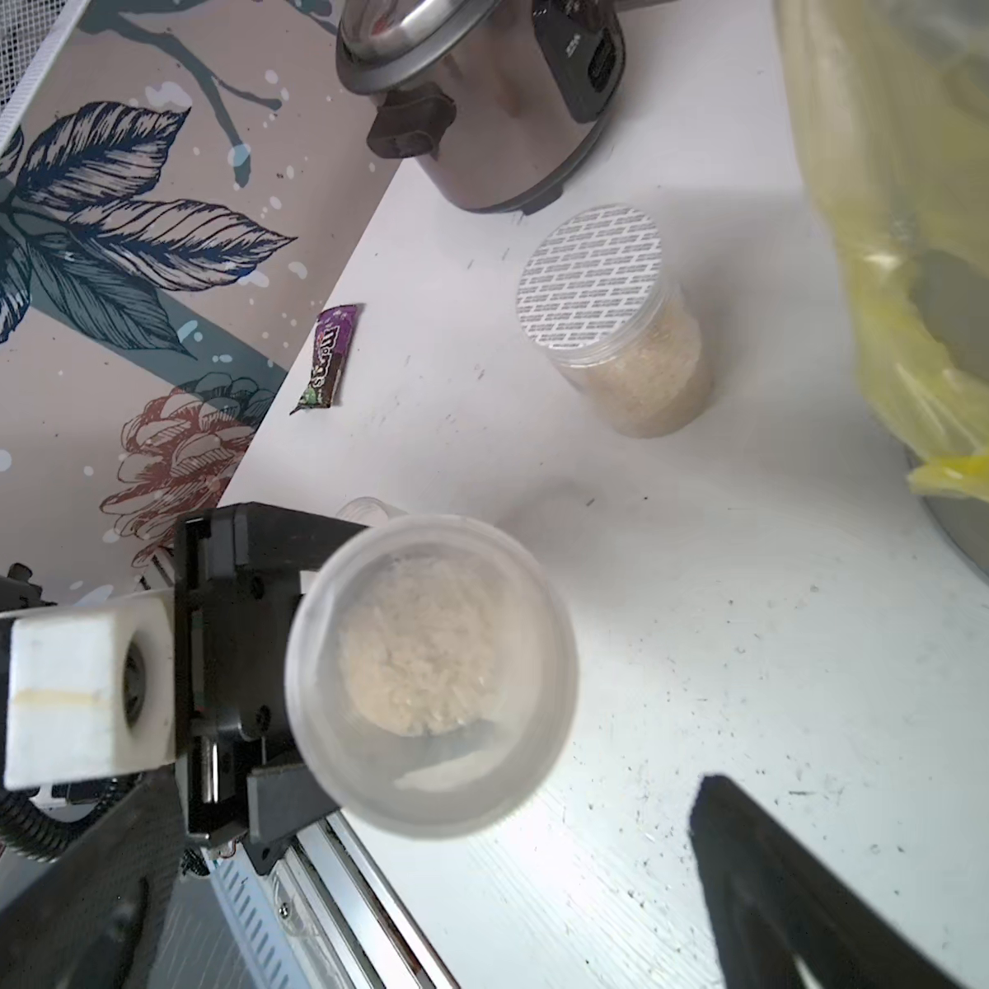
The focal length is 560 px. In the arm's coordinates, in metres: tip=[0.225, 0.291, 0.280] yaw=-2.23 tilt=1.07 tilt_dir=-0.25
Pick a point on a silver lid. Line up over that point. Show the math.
Silver lid: at (592, 274)
Going straight down, the gripper lands at: (448, 804)
Gap right in the picture ≈ 0.002 m
Gap up in the picture ≈ 0.234 m
Picture right, in the arm's axes = (cos(yaw), sin(yaw)) = (cos(-2.23), sin(-2.23)) = (-0.612, -0.790)
Picture up, in the arm's axes = (-sin(yaw), cos(yaw)) = (0.790, -0.612)
Move = gap right · picture right + gap up · picture up = 0.002 · (-0.612, -0.790) + 0.234 · (0.790, -0.612) = (0.184, -0.145) m
Goal = tip + move = (0.225, 0.291) + (0.184, -0.145) = (0.409, 0.146) m
Length of the move = √(0.184² + (-0.145)²) = 0.234 m
Lined up before moving (within 0.02 m)? 0.234 ≥ 0.02, so no
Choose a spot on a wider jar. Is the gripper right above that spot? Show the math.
Wider jar: at (635, 377)
Going straight down, the gripper lands at: (448, 804)
Gap right in the picture ≈ 0.003 m
Gap up in the picture ≈ 0.201 m
Picture right, in the arm's axes = (cos(yaw), sin(yaw)) = (cos(-2.23), sin(-2.23)) = (-0.612, -0.790)
Picture up, in the arm's axes = (-sin(yaw), cos(yaw)) = (0.790, -0.612)
Move = gap right · picture right + gap up · picture up = 0.003 · (-0.612, -0.790) + 0.201 · (0.790, -0.612) = (0.157, -0.125) m
Goal = tip + move = (0.225, 0.291) + (0.157, -0.125) = (0.382, 0.166) m
Length of the move = √(0.157² + (-0.125)²) = 0.201 m
Lined up (within 0.02 m)? 0.201 ≥ 0.02, so no
